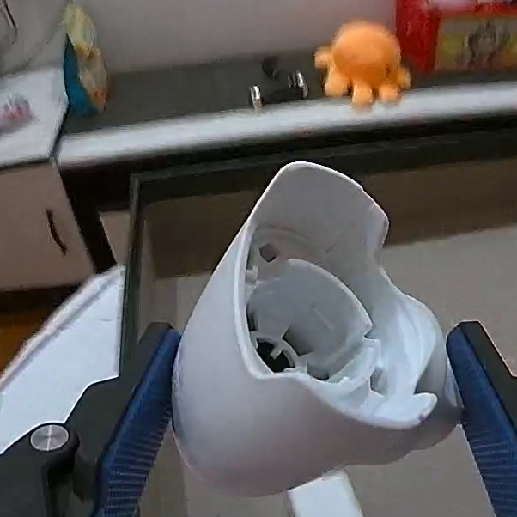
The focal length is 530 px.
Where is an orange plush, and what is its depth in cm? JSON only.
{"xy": [366, 60], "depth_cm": 103.2}
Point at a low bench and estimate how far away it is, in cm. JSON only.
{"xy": [323, 112], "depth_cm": 103.6}
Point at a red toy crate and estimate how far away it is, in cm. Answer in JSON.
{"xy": [469, 26], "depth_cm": 111.1}
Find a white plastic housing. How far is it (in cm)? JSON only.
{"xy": [306, 343], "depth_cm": 10.3}
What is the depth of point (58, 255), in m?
1.061
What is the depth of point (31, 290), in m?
1.123
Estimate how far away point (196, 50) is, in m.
1.243
